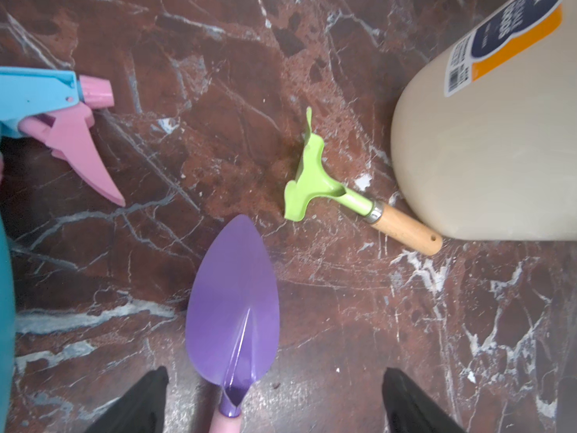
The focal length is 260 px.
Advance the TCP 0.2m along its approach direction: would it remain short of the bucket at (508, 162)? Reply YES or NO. NO
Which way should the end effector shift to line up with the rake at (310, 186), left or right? Right
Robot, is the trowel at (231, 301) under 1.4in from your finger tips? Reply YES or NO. NO
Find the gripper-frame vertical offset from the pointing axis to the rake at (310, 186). 2.4cm up
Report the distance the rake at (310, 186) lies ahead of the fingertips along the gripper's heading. 14.2cm
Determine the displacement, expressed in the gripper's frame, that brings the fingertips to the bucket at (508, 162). 15.4cm right, 4.9cm up, 11.1cm forward
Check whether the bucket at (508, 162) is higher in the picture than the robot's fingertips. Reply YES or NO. YES
